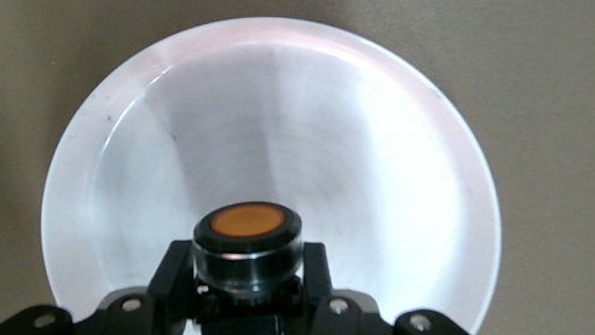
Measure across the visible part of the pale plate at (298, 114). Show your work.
Physical size ≈ 17.5 cm
Edge pixels: (52, 164), (491, 180)
Size in the image = √((491 − 52)² + (180 − 164)²) = 439 px
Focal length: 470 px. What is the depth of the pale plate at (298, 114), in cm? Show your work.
Depth = focal length × physical size / size in the image = 470 × 17.5 / 439 = 18.7 cm
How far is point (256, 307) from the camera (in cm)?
13.5
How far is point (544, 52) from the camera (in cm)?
18.8
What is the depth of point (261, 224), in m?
0.145
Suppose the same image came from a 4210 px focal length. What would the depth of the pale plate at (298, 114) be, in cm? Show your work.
Depth = focal length × physical size / size in the image = 4210 × 17.5 / 439 = 167.8 cm
